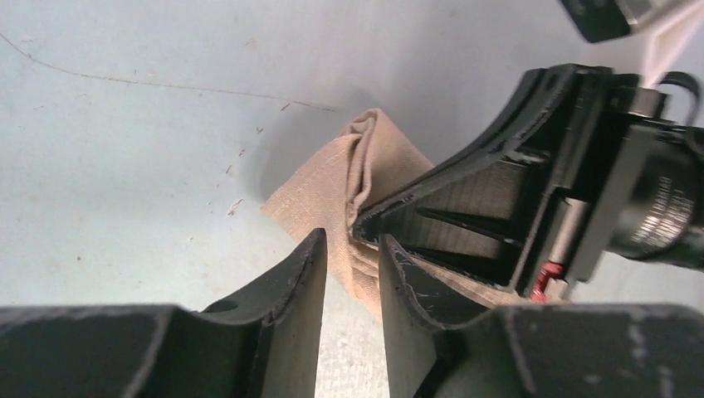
Of the surface at (x=390, y=306) and the surface at (x=403, y=229), which sits deeper in the scene? The surface at (x=403, y=229).
Give me the depth of the surface at (x=682, y=212). Around 0.14 meters.
How far from the surface at (x=222, y=181) is the surface at (x=297, y=330)? Around 0.13 meters.
What distance is the surface at (x=297, y=330) from the camera at? Around 0.08 meters.
Please determine how far apart the surface at (x=403, y=229) and the surface at (x=682, y=212) are. Around 0.11 meters.
Depth estimate for the surface at (x=450, y=317), please. Around 0.04 meters.
